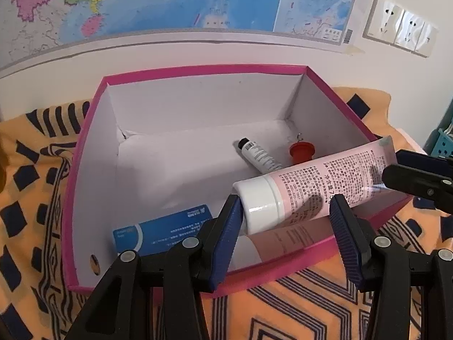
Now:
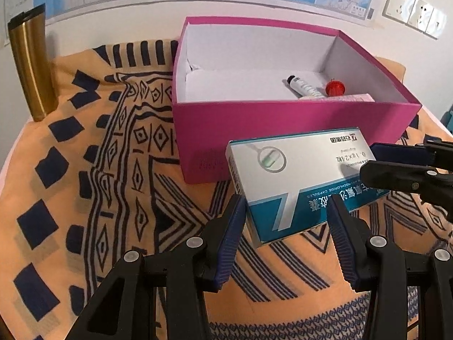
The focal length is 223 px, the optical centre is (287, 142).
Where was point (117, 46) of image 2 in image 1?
[47, 111]
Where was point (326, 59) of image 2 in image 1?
[291, 104]
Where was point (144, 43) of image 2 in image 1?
[71, 106]
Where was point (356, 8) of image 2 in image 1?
[329, 31]
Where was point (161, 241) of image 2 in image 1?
out of view
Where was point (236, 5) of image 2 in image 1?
[170, 46]
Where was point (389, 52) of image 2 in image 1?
[371, 81]
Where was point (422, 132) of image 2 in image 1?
hidden
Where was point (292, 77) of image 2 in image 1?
[245, 141]
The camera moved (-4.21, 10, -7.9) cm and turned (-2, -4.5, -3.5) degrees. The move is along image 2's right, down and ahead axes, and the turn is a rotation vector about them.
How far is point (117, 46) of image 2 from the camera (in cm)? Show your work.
In image 1: (47, 111)
Lens distortion: too large to triangulate
Depth ~ 29.2 cm
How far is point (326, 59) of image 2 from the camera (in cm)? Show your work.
In image 1: (291, 104)
Lens distortion: too large to triangulate
Depth ~ 44.2 cm
